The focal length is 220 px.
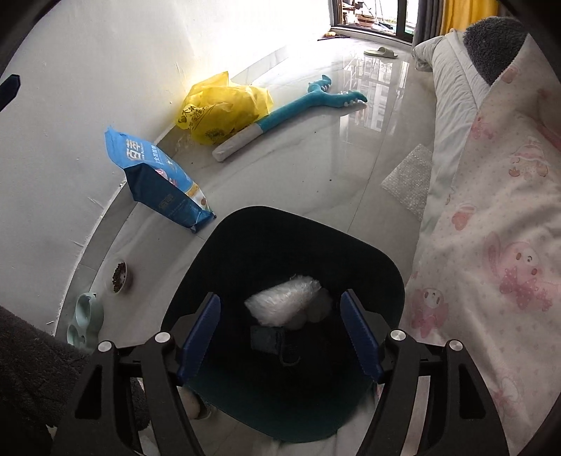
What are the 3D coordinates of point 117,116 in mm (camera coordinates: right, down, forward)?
(-517, -381, 458)

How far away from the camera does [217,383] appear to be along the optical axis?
0.21 meters

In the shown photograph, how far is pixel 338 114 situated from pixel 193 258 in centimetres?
70.9

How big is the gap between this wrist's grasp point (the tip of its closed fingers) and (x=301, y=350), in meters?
0.34

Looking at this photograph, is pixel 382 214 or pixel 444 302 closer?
pixel 444 302

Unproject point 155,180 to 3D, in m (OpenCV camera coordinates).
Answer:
(-0.254, -0.115, 0.379)

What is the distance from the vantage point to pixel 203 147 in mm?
725

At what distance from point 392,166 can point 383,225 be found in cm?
21.4

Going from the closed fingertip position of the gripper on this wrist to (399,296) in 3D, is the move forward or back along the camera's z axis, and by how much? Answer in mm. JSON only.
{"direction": "forward", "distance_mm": 53}

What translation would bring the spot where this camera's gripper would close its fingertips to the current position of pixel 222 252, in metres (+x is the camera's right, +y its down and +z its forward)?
(-0.071, -0.017, 0.128)

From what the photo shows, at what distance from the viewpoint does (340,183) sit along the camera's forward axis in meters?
0.57

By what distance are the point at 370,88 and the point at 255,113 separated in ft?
1.92

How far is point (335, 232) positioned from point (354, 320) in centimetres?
13.3

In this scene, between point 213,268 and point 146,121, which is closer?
point 213,268

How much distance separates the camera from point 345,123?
26.48 inches

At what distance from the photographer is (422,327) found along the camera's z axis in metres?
0.16

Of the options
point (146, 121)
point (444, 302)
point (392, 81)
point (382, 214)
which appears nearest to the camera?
point (444, 302)

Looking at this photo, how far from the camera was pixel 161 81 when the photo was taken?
520 millimetres

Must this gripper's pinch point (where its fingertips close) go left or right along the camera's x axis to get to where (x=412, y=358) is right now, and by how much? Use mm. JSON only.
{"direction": "right", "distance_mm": 47}

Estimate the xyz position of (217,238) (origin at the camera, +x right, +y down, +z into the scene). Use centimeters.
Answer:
(-7.1, 0.2, 23.8)

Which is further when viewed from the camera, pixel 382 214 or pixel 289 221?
pixel 382 214

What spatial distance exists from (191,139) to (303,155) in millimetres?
450

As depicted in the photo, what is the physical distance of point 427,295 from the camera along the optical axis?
175mm

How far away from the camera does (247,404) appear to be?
0.628ft

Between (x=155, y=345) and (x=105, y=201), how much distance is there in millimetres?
762

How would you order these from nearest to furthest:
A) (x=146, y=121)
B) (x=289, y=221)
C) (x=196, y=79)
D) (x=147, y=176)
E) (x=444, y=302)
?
1. (x=444, y=302)
2. (x=289, y=221)
3. (x=147, y=176)
4. (x=146, y=121)
5. (x=196, y=79)

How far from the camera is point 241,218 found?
24.6 cm
